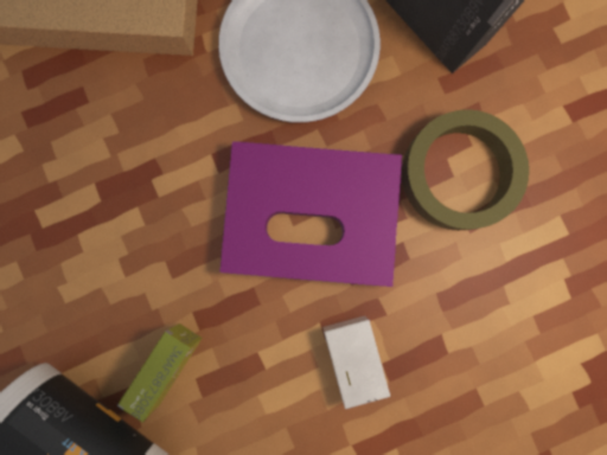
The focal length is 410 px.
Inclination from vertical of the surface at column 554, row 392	90°
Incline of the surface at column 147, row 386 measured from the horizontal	0°
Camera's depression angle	86°
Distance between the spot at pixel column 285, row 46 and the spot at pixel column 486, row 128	8 in
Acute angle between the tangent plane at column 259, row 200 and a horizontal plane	0°
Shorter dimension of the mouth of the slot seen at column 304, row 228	1 in
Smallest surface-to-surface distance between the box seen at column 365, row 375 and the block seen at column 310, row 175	1 in
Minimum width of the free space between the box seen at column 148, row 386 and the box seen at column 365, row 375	4 in
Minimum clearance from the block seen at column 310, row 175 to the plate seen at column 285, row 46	1 in
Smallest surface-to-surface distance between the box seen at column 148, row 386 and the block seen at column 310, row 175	2 in
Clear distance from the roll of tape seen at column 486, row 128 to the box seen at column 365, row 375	4 in
